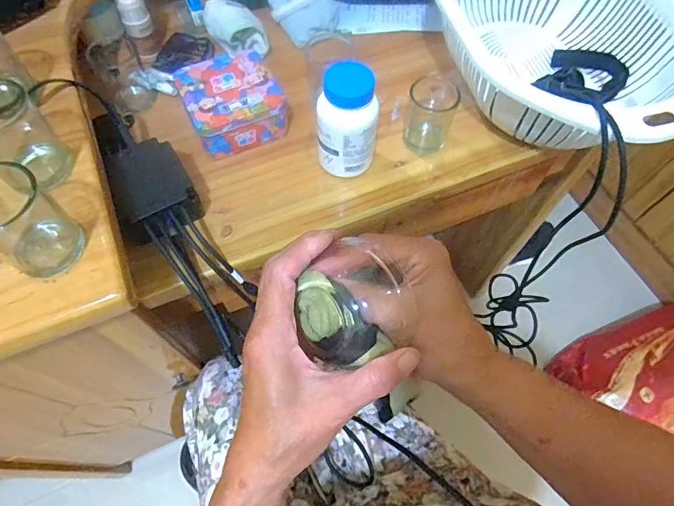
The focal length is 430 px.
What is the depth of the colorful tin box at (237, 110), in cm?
47.9
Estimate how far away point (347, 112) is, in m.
0.402
